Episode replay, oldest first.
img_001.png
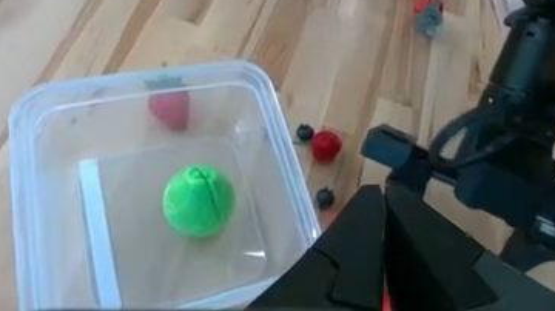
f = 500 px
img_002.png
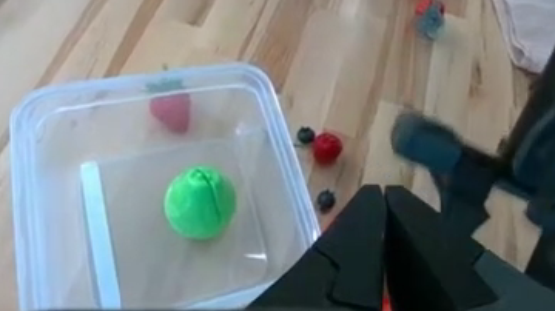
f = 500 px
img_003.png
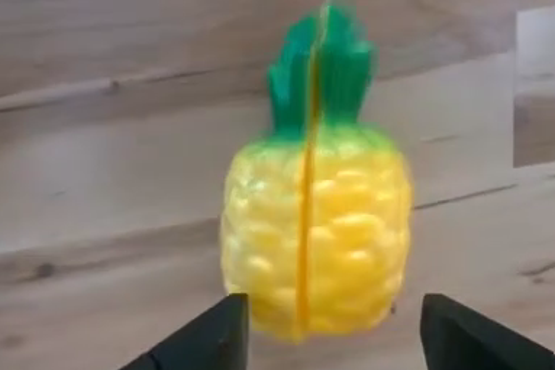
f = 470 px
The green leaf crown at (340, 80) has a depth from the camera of 111 millimeters.
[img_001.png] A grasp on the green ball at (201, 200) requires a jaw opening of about 50 millimeters.
